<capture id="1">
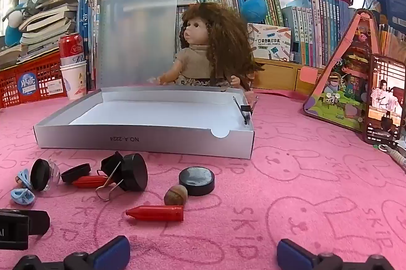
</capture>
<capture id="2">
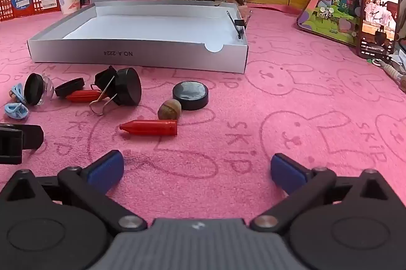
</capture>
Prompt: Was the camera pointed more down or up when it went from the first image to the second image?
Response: Down

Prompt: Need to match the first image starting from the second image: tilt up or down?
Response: Up

